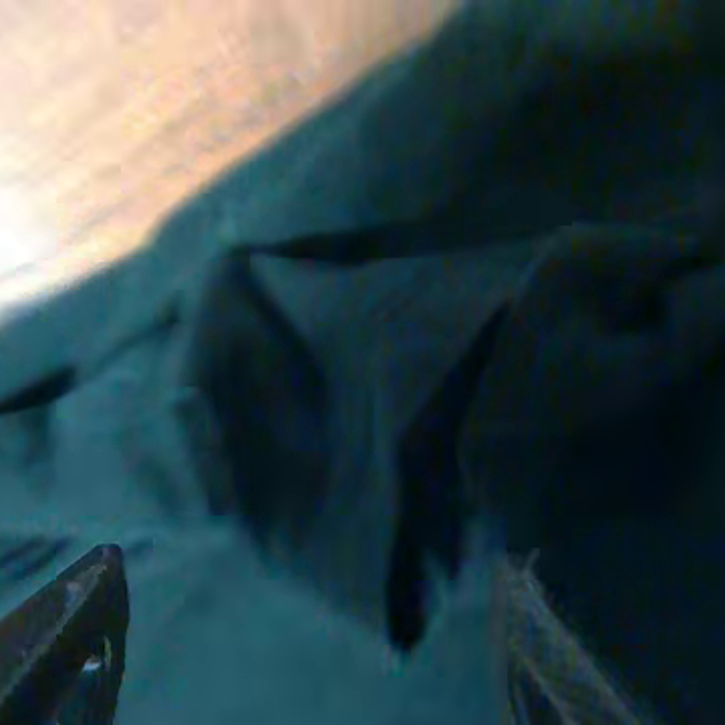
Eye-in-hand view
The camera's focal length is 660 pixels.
How should the TCP move, along its own three axes, to reach the cloth near (540, 325)? Measure in cm.
4.0 cm right, 3.0 cm up, 3.2 cm forward
